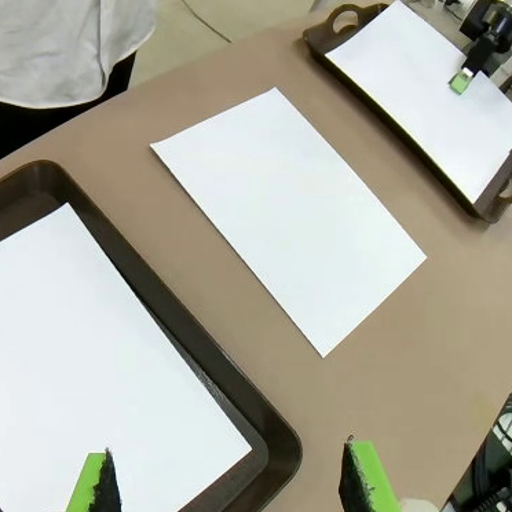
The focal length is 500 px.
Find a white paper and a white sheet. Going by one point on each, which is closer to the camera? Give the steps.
White paper: pixel (331, 253), depth ≈ 54.3 cm
White sheet: pixel (398, 58), depth ≈ 65.0 cm
Comparison: 54.3 < 65.0
Closer to the camera: white paper
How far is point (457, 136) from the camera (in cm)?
64.1
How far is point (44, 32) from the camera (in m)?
0.537
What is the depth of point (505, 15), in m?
0.563
